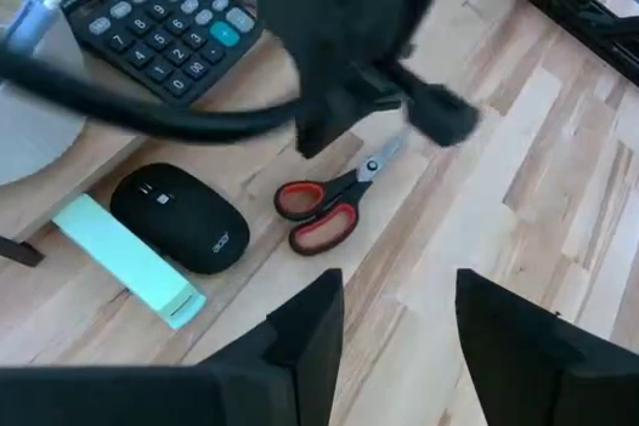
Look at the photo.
1. will need to grip the mint green bar, how wide is it
Answer in cm. A rough figure will do. Reply in plain English.
The real width of the mint green bar is roughly 3 cm.
2. How long is the mint green bar at its longest point, in cm? A rough figure will do. Reply in plain English.
The overall length of the mint green bar works out to 13 cm.
3. Guess how far the black computer mouse is from the lens. Answer in cm. A rough figure will do. Reply in plain English.
Seen from the camera, the black computer mouse lies at a depth of 33 cm.
